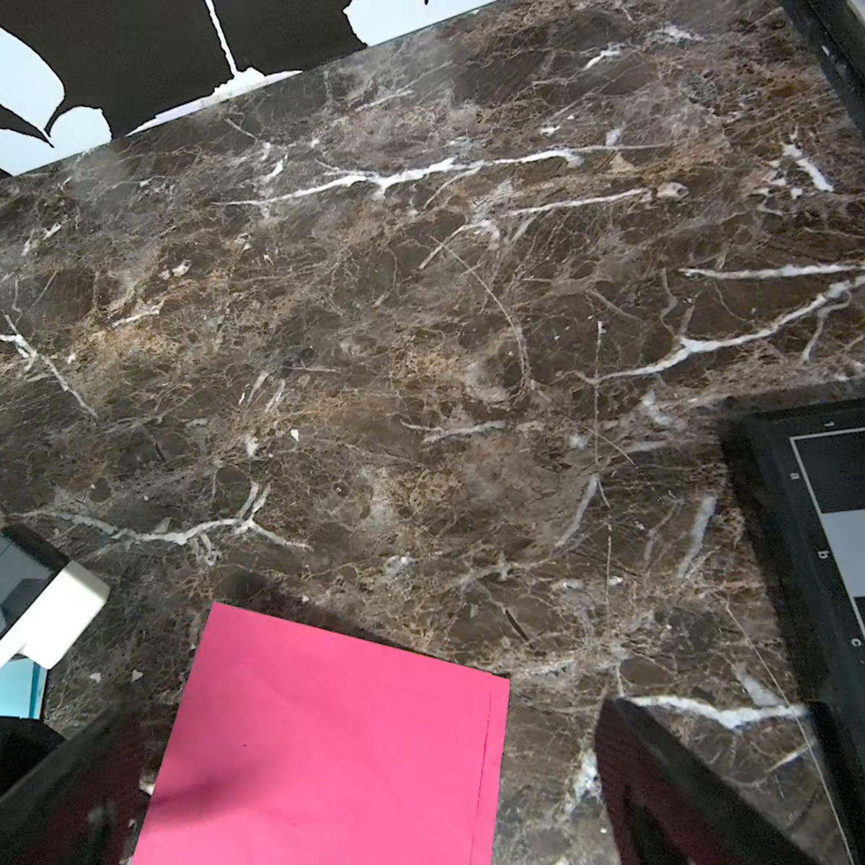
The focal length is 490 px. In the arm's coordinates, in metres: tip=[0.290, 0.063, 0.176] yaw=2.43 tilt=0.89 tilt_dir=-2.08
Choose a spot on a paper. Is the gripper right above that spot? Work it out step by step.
Paper: at (334, 755)
Where the gripper would land: (444, 686)
Gap right in the image ≈ -0.052 m
Gap up in the image ≈ -0.028 m
Image right, in the arm's axes = (cos(yaw), sin(yaw)) = (cos(2.43), sin(2.43)) = (-0.757, 0.653)
Image up, in the arm's axes = (-sin(yaw), cos(yaw)) = (-0.653, -0.757)
Move = gap right · image right + gap up · image up = -0.052 · (-0.757, 0.653) + (-0.028) · (-0.653, -0.757) = (0.058, -0.013) m
Target = tip + move = (0.290, 0.063) + (0.058, -0.013) = (0.348, 0.050) m
Length of the move = √(0.058² + (-0.013)²) = 0.059 m
Lined up (within 0.02 m)? 0.059 ≥ 0.02, so no
